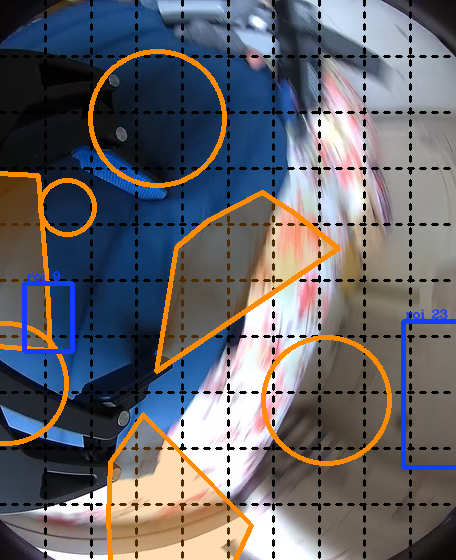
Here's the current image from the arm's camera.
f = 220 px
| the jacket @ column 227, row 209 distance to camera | 145 millimeters |
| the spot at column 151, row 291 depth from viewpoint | 121 millimeters |
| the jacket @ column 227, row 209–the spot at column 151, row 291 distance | 75 millimeters |
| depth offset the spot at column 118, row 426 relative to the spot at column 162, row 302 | -61 millimeters |
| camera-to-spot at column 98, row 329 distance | 103 millimeters |
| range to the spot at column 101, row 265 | 104 millimeters |
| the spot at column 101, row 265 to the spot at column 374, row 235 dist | 1070 millimeters |
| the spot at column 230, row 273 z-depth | 149 millimeters |
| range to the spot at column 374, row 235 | 819 millimeters |
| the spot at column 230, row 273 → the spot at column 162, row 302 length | 51 millimeters |
